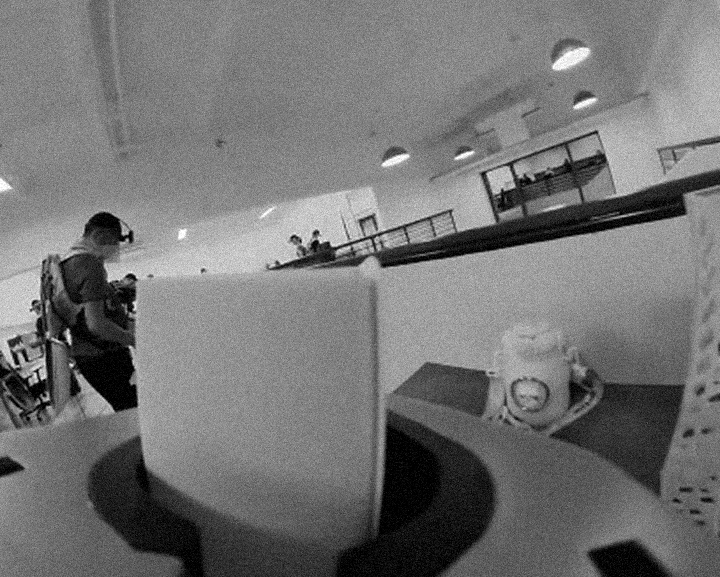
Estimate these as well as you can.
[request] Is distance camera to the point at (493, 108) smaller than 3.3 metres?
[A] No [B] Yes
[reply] [A]
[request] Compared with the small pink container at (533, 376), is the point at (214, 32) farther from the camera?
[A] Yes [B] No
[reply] [A]
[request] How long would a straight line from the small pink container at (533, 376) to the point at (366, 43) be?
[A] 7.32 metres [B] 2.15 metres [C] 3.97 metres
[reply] [C]
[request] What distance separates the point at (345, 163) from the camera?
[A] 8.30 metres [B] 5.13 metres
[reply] [B]
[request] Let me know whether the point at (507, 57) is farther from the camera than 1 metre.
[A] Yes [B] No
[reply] [A]
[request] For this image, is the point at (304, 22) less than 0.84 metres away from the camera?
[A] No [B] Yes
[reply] [A]
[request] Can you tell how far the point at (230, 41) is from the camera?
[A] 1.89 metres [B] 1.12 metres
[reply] [A]
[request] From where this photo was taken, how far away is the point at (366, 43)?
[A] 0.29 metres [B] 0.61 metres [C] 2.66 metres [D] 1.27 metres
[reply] [C]
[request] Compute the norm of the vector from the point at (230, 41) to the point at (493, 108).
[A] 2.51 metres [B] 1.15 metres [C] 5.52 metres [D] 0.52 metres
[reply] [C]
